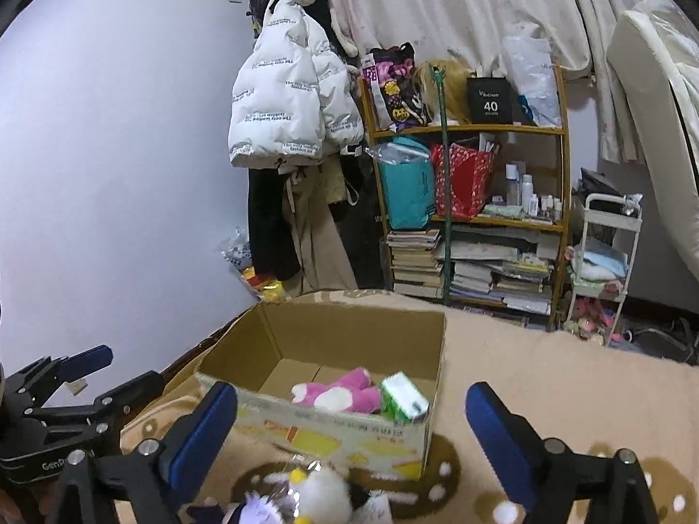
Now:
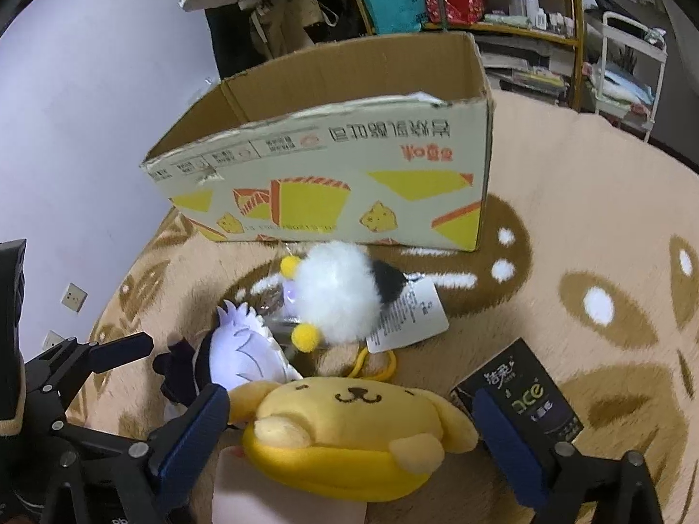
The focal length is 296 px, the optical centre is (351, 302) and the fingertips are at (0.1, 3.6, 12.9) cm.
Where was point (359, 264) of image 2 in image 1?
[341, 490]
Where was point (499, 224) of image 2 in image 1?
[442, 459]
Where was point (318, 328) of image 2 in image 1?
[311, 520]
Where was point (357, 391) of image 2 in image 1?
out of view
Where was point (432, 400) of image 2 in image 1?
out of view
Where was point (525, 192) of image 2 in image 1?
[468, 433]
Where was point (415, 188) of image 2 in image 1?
[381, 451]
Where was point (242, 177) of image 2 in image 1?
[273, 417]
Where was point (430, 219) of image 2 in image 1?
[390, 464]
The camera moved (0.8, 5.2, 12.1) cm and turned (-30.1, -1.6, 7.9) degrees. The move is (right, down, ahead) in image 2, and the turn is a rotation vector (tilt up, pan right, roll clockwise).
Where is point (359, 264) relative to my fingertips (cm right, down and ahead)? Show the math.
Match in image 1: (341, 490)
Lens distortion: too large to triangulate
Depth ≈ 15.8 cm
Right of the camera = (x − centre x) × depth / focal length = (359 − 351) × 15.8 / 296 = 0.4 cm
Down from the camera = (y − centre y) × depth / focal length = (264 − 302) × 15.8 / 296 = -2.0 cm
Offset = (right, down, depth) − fingertips = (0.4, -2.0, 15.8) − (0.1, 3.6, 12.9) = (0.3, -5.6, 2.9) cm
Would closing now pinch that exact spot? no
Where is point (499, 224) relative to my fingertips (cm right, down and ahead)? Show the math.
Match in image 1: (442, 459)
Lens distortion: too large to triangulate
Depth ≈ 19.3 cm
Right of the camera ≈ 10.9 cm
Down from the camera ≈ -5.7 cm
Offset = (right, down, depth) − fingertips = (10.9, -5.7, 19.3) − (0.1, 3.6, 12.9) = (10.8, -9.3, 6.4) cm
Would closing now pinch that exact spot? no
